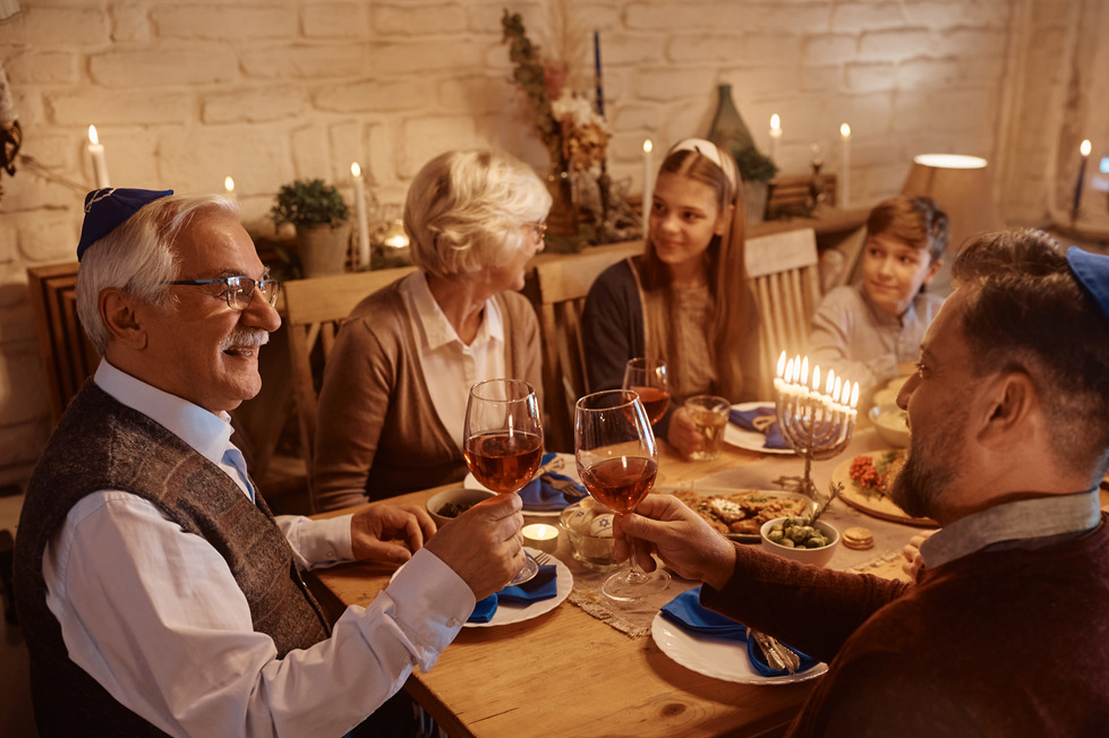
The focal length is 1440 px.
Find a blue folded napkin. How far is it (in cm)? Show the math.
Location: (723, 629)
Opposite edges: (670, 602), (800, 671)
Size in pixels = √((800 − 670)² + (671 − 602)²) = 147 px
Real size ≈ 18.4 cm
Distance = focal length × real size ÷ size in pixels = 1440 × 18.4 ÷ 147 = 180.2 cm
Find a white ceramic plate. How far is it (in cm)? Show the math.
Location: (717, 655)
Opposite edges: (653, 636), (813, 678)
Size in pixels = √((813 − 653)² + (678 − 636)²) = 165 px
Real size ≈ 20.1 cm
Distance = focal length × real size ÷ size in pixels = 1440 × 20.1 ÷ 165 = 175.4 cm
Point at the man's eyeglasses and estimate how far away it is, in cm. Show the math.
Location: (240, 290)
Opposite edges: (172, 282), (280, 293)
Size in pixels = √((280 − 172)² + (293 − 282)²) = 109 px
Real size ≈ 12.8 cm
Distance = focal length × real size ÷ size in pixels = 1440 × 12.8 ÷ 109 = 169.1 cm
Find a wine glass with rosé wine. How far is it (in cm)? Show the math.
Location: (617, 473)
Opposite edges: (607, 389), (638, 599)
Size in pixels = √((638 − 607)² + (599 − 389)²) = 212 px
Real size ≈ 25.3 cm
Distance = focal length × real size ÷ size in pixels = 1440 × 25.3 ÷ 212 = 171.8 cm
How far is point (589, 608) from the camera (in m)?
1.864
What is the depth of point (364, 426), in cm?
245.7
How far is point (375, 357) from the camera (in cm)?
244.6
